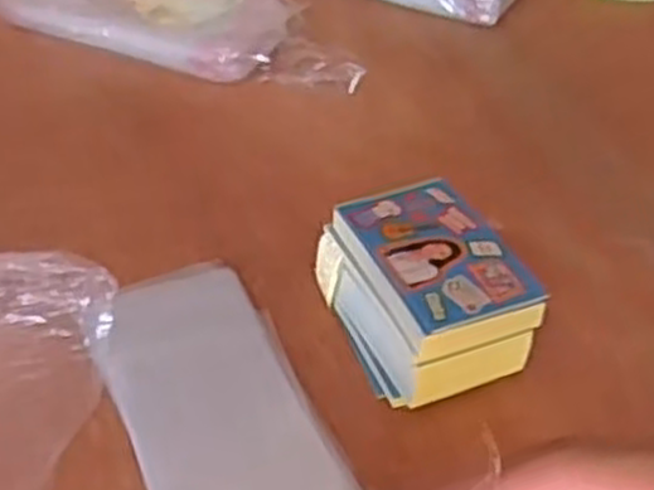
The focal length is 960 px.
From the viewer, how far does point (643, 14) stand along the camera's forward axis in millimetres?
754

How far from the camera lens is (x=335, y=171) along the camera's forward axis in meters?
0.573

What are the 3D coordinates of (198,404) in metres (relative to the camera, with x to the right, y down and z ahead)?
(-0.057, 0.071, 0.430)

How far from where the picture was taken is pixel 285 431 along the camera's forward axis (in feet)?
1.372

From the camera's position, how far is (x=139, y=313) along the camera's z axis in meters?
0.474

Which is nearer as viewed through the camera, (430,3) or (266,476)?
(266,476)

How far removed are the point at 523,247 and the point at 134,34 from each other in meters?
0.311

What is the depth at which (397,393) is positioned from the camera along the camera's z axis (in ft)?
1.417

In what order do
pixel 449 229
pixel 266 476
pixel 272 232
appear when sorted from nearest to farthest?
pixel 266 476
pixel 449 229
pixel 272 232

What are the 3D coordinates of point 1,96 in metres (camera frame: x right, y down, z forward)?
(-0.214, -0.098, 0.639)

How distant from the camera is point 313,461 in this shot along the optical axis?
1.332ft

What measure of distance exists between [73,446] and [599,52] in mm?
473

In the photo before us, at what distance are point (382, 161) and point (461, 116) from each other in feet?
0.254

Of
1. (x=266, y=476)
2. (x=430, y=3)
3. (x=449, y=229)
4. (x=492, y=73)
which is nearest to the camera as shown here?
(x=266, y=476)

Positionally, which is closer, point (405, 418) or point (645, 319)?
point (405, 418)

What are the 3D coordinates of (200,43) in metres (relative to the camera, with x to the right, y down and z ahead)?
(-0.084, -0.134, 0.638)

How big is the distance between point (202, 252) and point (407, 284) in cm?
14.2

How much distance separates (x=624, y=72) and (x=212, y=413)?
410 mm

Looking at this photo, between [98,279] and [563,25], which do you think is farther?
[563,25]

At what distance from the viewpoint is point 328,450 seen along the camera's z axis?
1.345 ft

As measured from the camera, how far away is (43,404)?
42.1 cm

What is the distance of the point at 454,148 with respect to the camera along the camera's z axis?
0.595m

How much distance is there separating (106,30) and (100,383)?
31.5cm
